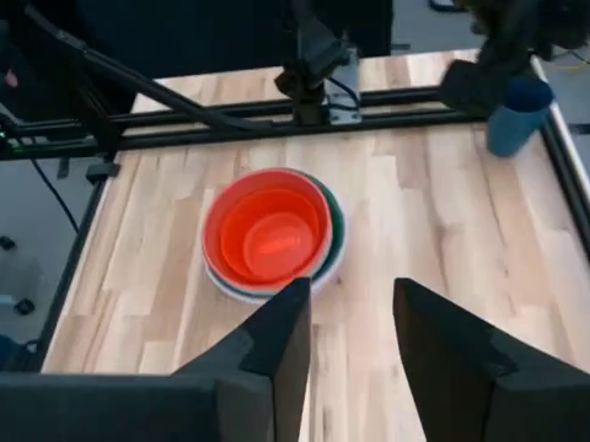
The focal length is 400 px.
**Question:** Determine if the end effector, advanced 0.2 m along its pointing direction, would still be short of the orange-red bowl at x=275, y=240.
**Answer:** Yes

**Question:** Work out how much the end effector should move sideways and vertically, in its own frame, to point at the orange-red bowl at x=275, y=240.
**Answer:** 0.06 m to the left, 0.14 m down

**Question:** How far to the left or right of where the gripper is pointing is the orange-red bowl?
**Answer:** 0.06 m to the left

